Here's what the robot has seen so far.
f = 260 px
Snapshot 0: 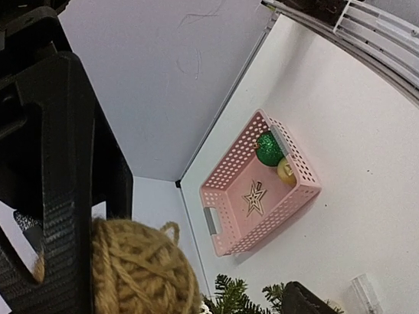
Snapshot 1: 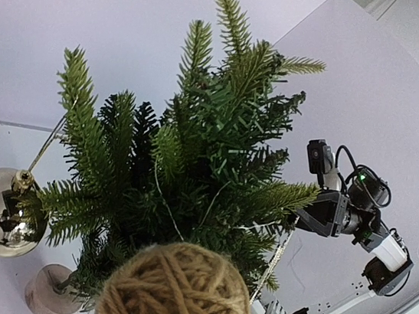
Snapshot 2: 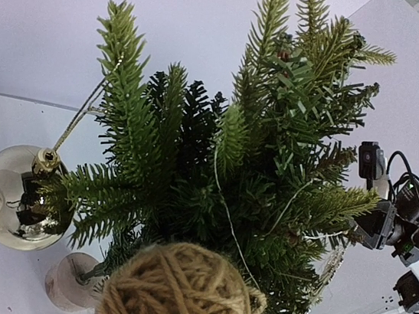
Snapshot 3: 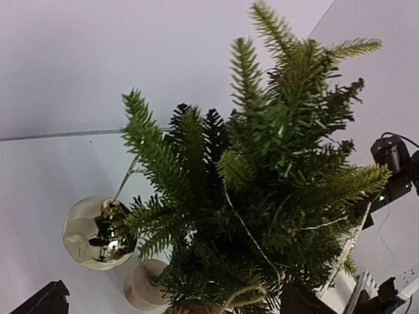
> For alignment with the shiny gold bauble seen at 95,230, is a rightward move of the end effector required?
Nope
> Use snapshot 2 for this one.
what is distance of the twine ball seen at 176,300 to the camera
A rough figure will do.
It's about 3 inches away.
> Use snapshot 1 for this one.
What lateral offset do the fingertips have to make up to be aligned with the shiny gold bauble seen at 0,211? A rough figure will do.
4 inches to the left, approximately.
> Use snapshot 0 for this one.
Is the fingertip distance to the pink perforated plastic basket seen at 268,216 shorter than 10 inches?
Nope
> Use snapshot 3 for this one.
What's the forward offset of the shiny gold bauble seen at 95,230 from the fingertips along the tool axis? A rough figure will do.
The shiny gold bauble seen at 95,230 is 3 inches ahead.
